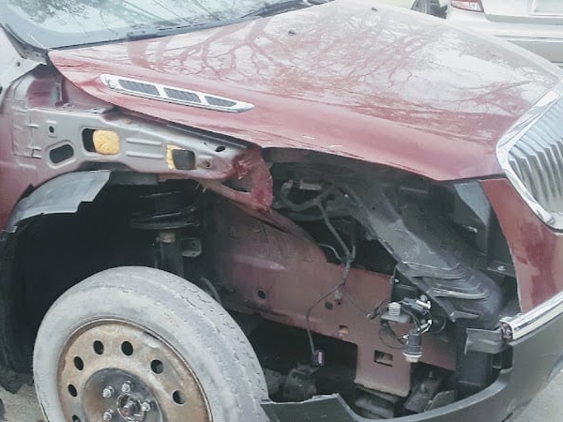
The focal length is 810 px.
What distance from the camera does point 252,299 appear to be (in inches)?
118

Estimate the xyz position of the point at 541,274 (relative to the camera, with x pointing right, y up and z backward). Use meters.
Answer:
(0.75, -0.18, -2.37)

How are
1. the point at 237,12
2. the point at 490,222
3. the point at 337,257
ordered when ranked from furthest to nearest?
1. the point at 237,12
2. the point at 337,257
3. the point at 490,222

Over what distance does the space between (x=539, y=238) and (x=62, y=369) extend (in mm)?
1579

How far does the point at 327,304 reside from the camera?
2.82 metres

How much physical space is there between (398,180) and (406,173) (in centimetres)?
5

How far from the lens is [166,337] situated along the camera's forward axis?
2454 mm

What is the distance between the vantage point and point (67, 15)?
2.93 metres

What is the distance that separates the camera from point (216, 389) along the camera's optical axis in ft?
7.95

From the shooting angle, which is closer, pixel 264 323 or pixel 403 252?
pixel 403 252

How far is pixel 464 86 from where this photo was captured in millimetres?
2674

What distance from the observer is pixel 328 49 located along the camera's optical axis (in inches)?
115

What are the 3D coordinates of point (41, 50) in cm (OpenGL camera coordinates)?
(-79, 53, -266)

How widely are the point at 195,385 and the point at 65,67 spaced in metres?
1.09

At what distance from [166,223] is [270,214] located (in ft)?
1.32

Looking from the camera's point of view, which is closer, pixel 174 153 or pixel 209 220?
pixel 174 153

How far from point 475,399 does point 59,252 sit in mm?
1563

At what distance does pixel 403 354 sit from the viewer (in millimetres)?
2509

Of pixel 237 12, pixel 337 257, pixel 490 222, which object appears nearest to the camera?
pixel 490 222

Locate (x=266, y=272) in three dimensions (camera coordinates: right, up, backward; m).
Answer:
(-0.06, -0.22, -2.92)

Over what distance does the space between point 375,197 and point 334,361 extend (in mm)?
916

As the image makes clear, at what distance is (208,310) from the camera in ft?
8.20

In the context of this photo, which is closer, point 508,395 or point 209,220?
point 508,395
